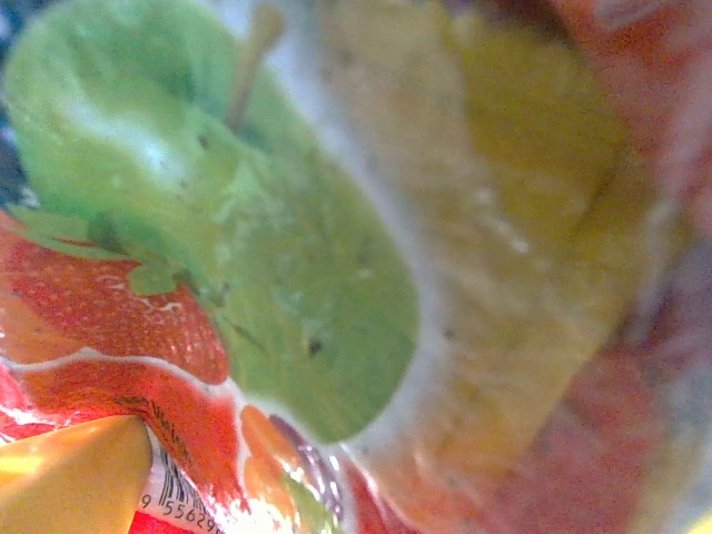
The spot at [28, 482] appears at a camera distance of 0.063 m.
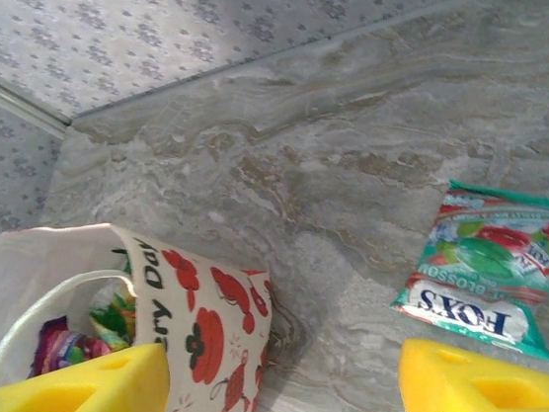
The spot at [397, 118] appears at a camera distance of 0.472 m.
